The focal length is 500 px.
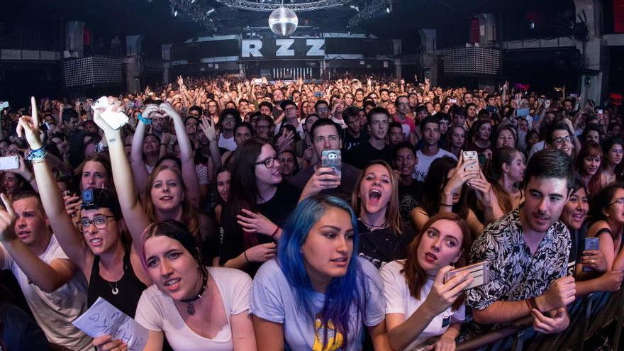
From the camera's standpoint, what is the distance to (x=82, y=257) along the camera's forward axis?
231 centimetres

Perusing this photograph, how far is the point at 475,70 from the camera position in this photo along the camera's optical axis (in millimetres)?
14273

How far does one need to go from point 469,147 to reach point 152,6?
11126 mm

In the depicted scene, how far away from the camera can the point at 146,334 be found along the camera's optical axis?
1853mm

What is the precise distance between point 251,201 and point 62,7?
1175 cm

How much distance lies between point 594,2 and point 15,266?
12.8 m

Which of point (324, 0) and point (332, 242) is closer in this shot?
point (332, 242)

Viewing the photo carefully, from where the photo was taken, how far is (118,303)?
220 cm

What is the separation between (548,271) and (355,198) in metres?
1.01

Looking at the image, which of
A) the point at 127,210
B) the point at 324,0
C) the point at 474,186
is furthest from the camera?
the point at 324,0

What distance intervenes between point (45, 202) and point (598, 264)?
2703 millimetres

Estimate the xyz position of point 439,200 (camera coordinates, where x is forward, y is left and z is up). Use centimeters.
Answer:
(294, -76, -15)

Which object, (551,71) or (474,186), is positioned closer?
(474,186)

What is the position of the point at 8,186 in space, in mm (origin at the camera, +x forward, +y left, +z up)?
(3523, 2156, -81)

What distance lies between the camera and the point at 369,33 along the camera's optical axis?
81.4 ft

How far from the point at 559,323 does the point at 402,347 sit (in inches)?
26.5

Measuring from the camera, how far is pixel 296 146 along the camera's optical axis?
529 cm

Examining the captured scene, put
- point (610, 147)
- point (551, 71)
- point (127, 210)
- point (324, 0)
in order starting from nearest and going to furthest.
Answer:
point (127, 210), point (610, 147), point (551, 71), point (324, 0)

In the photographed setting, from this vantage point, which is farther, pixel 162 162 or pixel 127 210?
pixel 162 162

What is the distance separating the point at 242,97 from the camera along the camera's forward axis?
391 inches

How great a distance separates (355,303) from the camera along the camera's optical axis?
185cm

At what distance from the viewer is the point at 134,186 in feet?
7.66

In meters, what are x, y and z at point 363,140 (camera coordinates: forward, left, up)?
(5.26, -0.55, 0.38)
